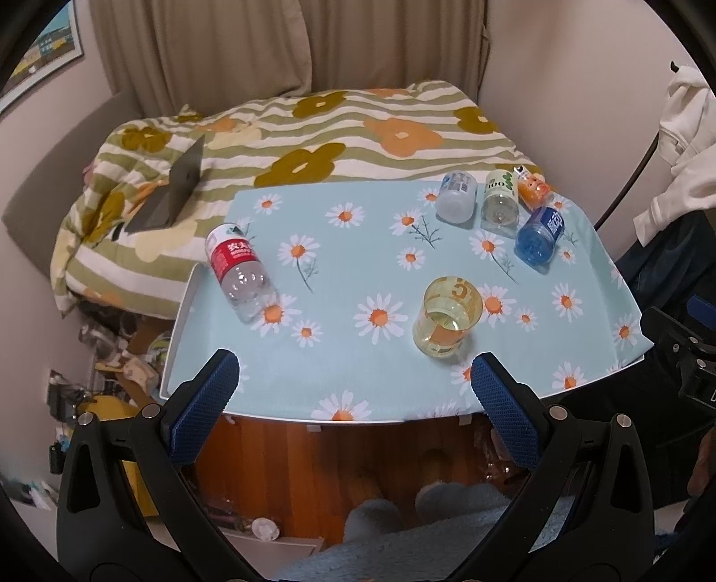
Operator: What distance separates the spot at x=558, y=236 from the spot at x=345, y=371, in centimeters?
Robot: About 36.1cm.
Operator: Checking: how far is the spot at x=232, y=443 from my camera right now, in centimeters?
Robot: The spot at x=232, y=443 sits about 84.3cm away.
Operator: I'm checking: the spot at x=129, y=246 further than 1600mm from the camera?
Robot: No.
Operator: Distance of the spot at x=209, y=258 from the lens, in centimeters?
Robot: 33.7cm or so.
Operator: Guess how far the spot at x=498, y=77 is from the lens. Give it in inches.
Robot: 39.4in.
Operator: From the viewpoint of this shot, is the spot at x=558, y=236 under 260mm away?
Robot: No.
